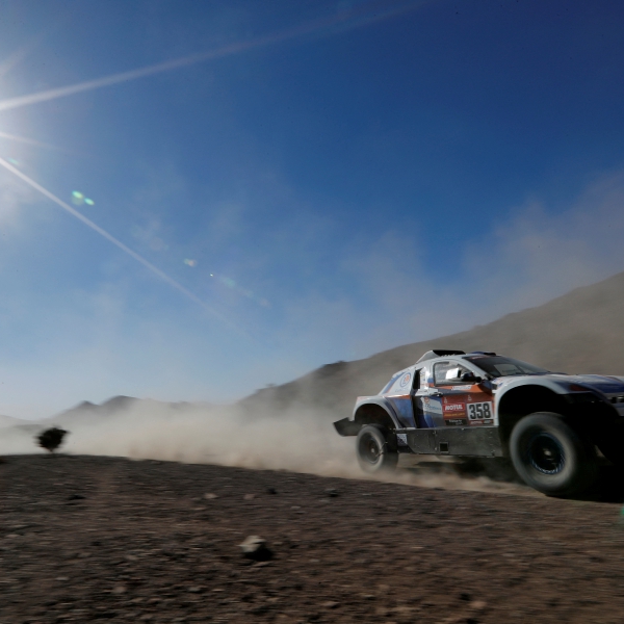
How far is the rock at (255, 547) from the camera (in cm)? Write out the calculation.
Opposite edges: (239, 549), (270, 549)
Actual size ~ 21.6 cm
Apparent size = 270 - 239 = 31 px
Focal length ~ 490 px
Depth = focal length * actual size / apparent size = 490 * 21.6 / 31 = 341.4 cm
